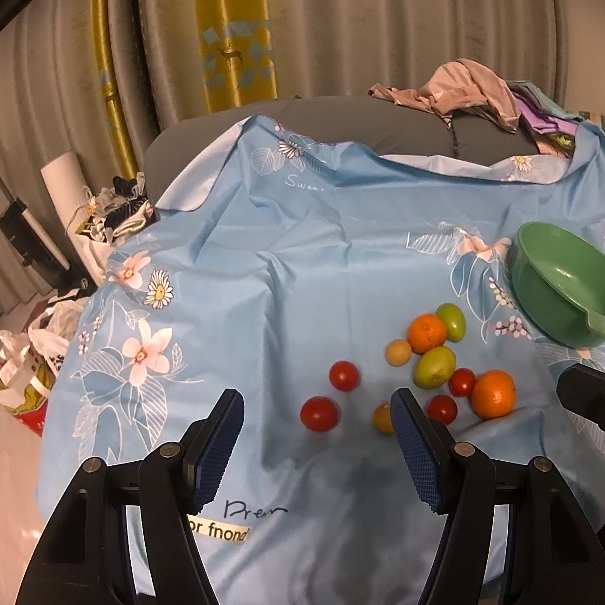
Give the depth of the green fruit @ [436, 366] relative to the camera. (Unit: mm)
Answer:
242 mm
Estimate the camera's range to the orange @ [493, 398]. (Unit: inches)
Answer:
8.1 in
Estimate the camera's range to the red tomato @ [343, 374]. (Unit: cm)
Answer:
25.5 cm
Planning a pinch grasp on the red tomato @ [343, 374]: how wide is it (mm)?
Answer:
28 mm
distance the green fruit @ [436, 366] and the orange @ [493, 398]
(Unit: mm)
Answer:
61 mm
